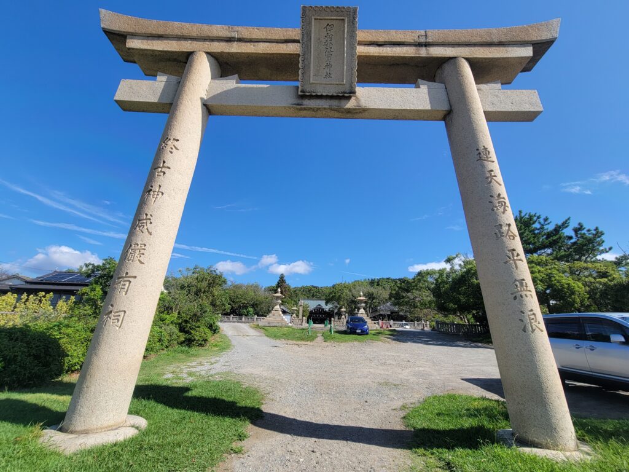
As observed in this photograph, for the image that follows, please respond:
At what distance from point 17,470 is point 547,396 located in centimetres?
519

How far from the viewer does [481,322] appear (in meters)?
23.2

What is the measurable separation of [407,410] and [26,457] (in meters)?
5.03

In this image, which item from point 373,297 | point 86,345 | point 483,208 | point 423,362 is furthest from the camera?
point 373,297

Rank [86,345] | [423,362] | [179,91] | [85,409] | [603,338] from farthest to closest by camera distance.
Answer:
1. [423,362]
2. [86,345]
3. [603,338]
4. [179,91]
5. [85,409]

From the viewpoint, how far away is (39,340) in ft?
19.8

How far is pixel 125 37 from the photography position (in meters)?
5.22

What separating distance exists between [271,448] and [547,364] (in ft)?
11.2

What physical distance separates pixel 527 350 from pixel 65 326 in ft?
31.7

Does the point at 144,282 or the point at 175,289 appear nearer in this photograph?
the point at 144,282

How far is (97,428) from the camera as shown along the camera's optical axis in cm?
320

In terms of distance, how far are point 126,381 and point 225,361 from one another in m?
7.34

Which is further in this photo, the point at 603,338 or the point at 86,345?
the point at 86,345

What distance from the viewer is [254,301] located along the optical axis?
4600cm

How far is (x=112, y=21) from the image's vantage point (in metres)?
5.09

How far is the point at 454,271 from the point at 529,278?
939 inches

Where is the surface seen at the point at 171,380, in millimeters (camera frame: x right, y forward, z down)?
(-3407, 6781, 3422)

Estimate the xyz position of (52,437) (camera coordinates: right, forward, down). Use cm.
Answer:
(-279, 304, 214)

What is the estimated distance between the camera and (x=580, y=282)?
734 inches

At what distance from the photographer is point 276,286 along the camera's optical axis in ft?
211

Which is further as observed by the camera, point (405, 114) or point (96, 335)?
point (405, 114)

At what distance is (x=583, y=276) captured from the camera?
19344 mm

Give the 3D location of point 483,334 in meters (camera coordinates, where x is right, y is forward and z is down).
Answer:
(13.28, 22.48, 7.72)
